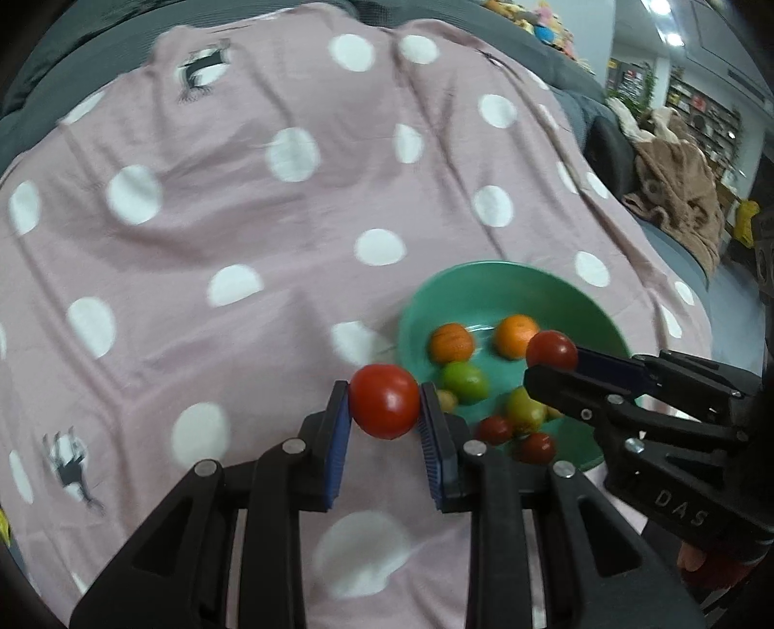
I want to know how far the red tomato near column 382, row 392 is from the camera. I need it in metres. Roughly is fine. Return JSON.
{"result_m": 0.10}
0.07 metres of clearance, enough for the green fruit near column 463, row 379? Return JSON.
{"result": true}
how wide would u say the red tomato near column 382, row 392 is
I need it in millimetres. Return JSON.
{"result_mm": 26}
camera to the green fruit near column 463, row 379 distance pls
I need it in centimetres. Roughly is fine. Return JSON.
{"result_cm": 24}
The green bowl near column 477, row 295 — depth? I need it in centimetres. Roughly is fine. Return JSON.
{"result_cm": 29}
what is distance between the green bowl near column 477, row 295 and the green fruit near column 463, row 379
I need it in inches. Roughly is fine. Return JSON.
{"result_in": 4}
